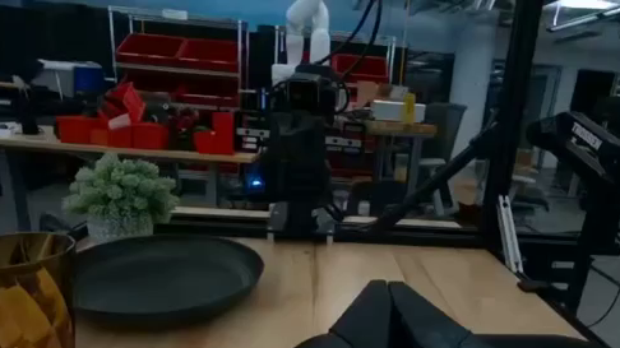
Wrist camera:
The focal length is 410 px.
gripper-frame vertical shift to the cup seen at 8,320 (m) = down 0.124
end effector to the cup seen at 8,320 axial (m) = 0.189
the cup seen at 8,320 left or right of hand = left
